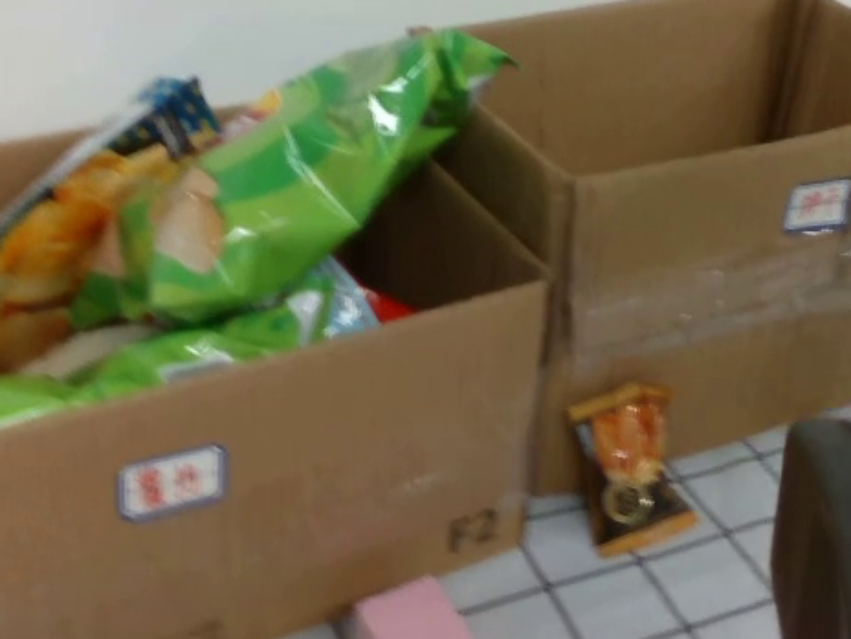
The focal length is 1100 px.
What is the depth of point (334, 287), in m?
0.486
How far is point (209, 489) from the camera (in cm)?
41.2
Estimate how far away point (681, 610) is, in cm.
50.2
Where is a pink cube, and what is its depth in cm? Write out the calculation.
Position in the image: (411, 614)
Edge pixels: (354, 609), (453, 609)
Apparent span = 453 - 354 = 99 px
True span ~ 4.1 cm
Distance from the camera = focal length * true span / apparent span = 1100 * 4.1 / 99 = 45.6 cm
